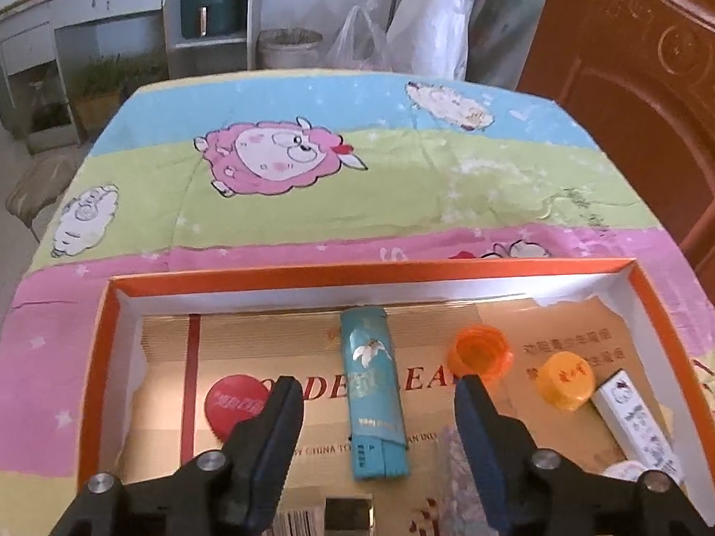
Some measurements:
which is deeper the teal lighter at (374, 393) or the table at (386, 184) The table.
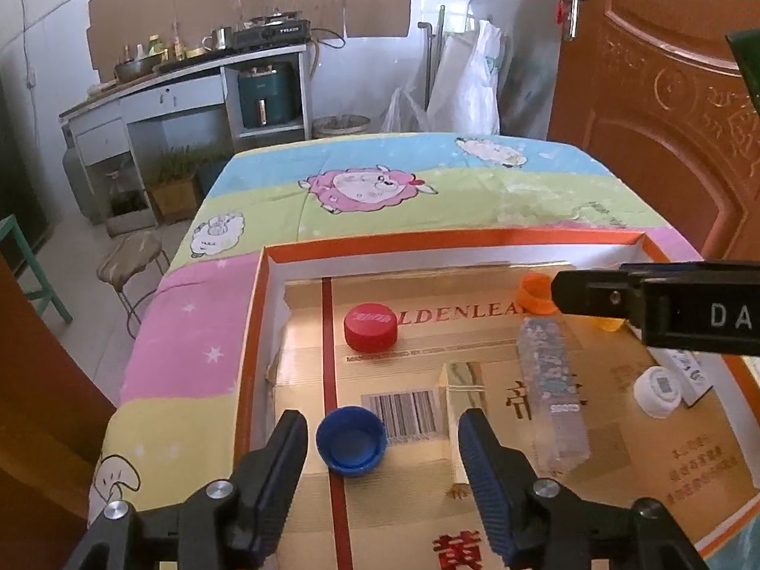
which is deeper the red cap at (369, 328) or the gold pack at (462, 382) The red cap.
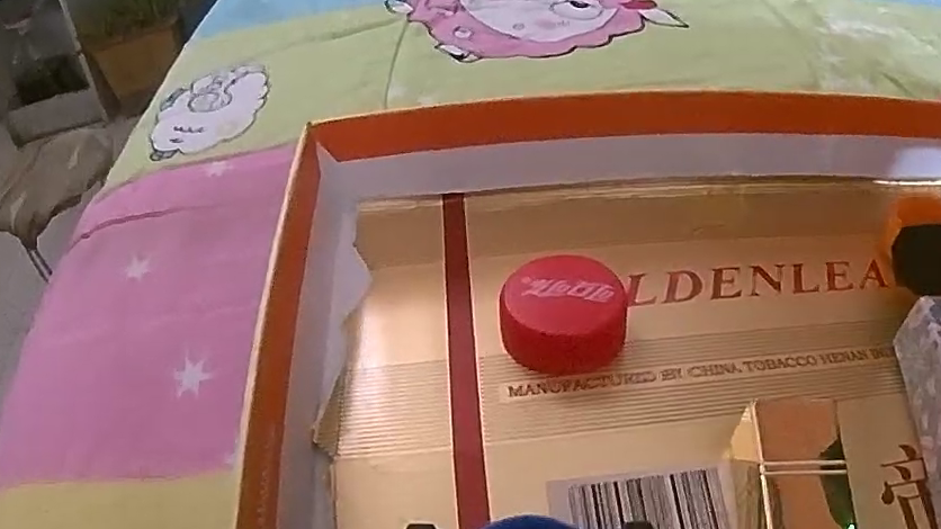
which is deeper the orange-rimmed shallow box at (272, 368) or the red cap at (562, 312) The red cap.
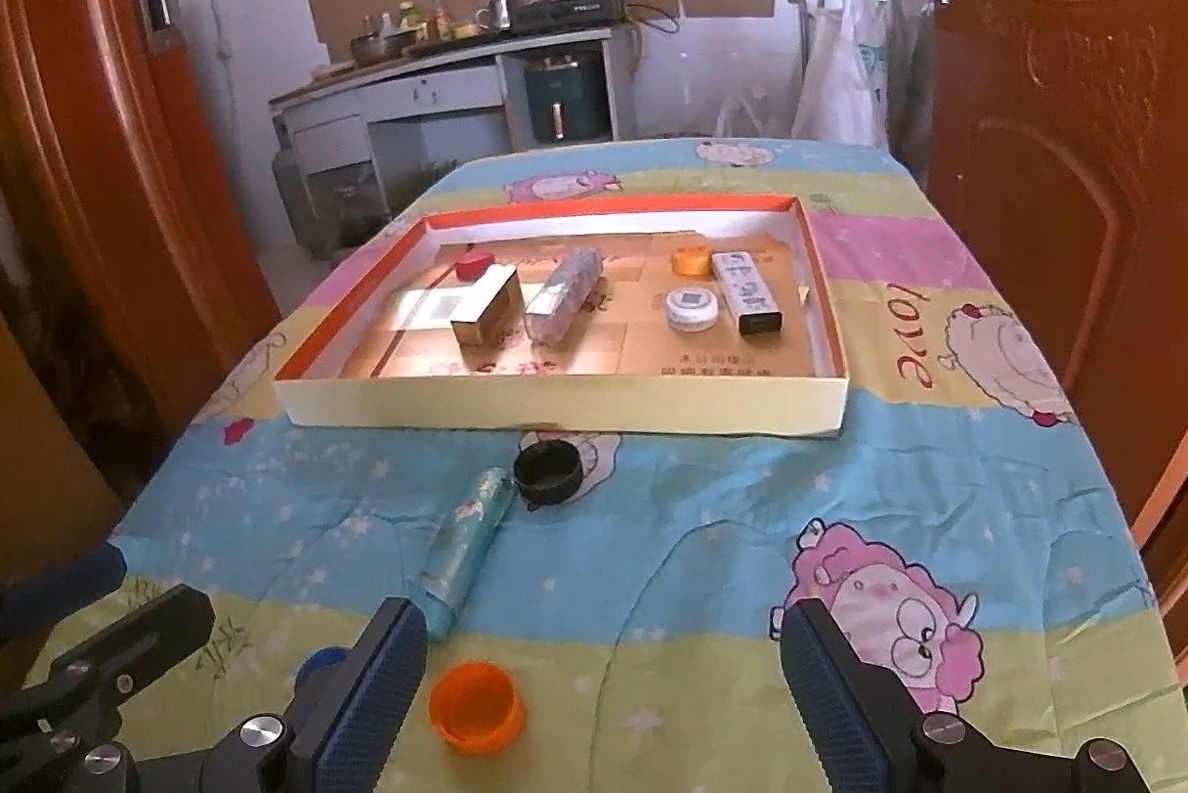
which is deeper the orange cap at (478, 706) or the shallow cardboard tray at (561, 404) The shallow cardboard tray.
